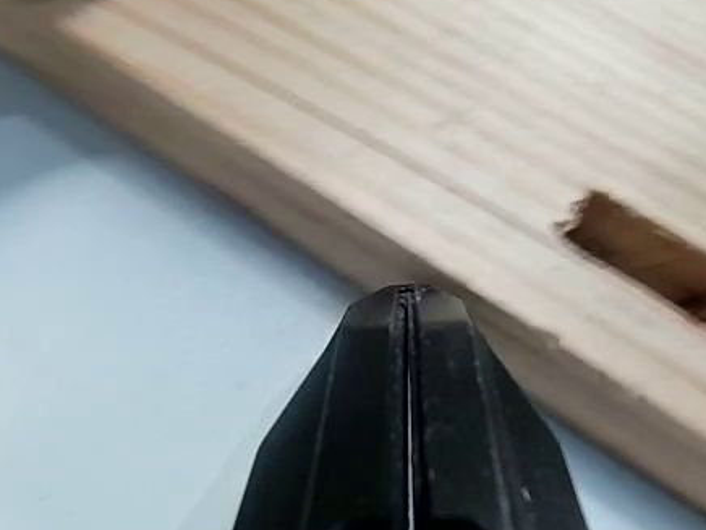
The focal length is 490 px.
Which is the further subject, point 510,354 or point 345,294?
point 345,294

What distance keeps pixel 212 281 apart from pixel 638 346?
0.270ft

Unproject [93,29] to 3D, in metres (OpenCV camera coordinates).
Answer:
(-0.051, -0.047, 0.103)

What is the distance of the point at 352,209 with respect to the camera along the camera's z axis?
0.294 ft

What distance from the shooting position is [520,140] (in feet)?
0.31

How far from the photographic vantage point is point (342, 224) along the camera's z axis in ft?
0.31

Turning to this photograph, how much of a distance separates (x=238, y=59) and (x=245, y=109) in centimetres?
1.3

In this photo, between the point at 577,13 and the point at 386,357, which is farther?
the point at 577,13

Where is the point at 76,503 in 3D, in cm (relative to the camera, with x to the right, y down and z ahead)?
(-4.7, 4.0, 8.8)

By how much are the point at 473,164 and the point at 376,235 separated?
23mm

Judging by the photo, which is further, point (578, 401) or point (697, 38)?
point (697, 38)

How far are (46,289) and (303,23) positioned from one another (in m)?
0.07

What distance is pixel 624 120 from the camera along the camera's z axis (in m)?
0.10

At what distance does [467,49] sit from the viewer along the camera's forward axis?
0.10 m

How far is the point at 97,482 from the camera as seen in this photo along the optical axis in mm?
89

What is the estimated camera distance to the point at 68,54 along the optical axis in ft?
0.35

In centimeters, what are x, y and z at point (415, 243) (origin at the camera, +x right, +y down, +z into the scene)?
(1.1, -0.4, 8.5)

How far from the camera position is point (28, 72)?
12.6 cm

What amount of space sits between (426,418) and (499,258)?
0.04m

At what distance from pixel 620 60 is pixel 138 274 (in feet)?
0.38

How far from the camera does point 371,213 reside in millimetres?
89
